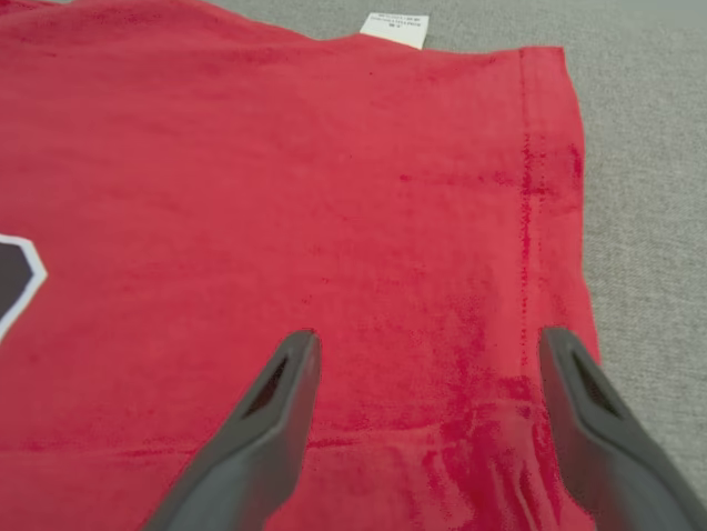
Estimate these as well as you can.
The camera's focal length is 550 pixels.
The spot at pixel [482, 92] or the hem at [533, 183]: which one is nearer the camera? Answer in JSON. -> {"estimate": "hem at [533, 183]"}
The spot at pixel [132, 7] or the spot at pixel [142, 174]: which one is nearer the camera? Answer in JSON. -> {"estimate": "spot at pixel [142, 174]"}
The spot at pixel [456, 120] or the spot at pixel [200, 26]: which one is nearer the camera? Answer in JSON. -> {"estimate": "spot at pixel [456, 120]"}
What distance separates the spot at pixel [324, 146] from the camera? In inches, please. Answer in JSON. -> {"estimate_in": 7.4}
